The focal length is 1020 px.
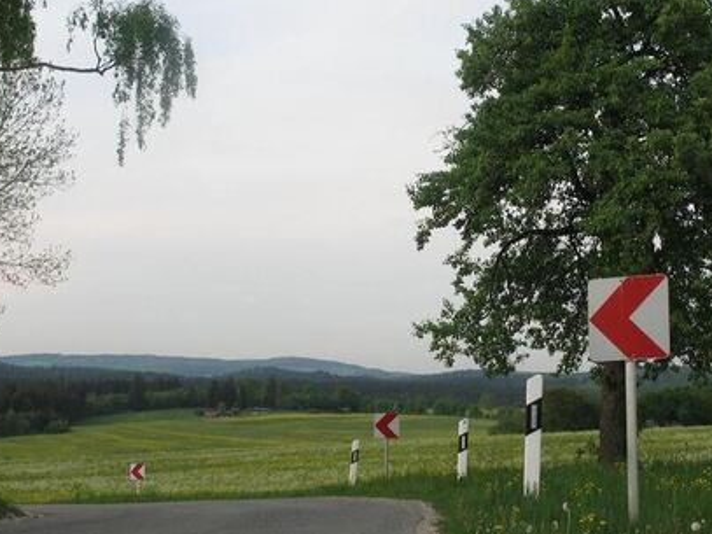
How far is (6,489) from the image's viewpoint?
33717 mm

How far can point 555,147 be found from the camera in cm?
1891

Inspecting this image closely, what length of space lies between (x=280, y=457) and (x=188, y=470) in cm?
497

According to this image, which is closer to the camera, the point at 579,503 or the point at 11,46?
the point at 579,503

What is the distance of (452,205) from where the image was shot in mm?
21036

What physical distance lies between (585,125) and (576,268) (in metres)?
3.24

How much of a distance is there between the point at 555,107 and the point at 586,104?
31.4 inches

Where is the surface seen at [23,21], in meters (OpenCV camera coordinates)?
(-5.36, -3.96, 16.95)

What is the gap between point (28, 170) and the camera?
72.4 ft

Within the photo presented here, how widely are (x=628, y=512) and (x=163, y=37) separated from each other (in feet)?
40.7

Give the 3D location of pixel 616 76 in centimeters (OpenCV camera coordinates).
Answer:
(492, -360, 1903)

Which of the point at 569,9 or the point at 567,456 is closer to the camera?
the point at 569,9

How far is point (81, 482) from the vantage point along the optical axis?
37.2m

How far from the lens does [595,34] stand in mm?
20340

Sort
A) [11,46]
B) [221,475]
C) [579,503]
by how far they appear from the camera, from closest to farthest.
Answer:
[579,503] < [11,46] < [221,475]

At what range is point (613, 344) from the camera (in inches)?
390

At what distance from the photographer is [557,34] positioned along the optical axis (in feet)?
66.8

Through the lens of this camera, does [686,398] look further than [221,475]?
Yes

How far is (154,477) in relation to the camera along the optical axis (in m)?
36.9

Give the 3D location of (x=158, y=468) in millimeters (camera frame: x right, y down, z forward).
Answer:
(-8425, 8608, 44032)

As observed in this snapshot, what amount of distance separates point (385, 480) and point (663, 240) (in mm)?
7843

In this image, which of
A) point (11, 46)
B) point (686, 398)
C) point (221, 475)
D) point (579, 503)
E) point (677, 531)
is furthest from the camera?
point (686, 398)

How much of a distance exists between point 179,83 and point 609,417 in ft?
35.3
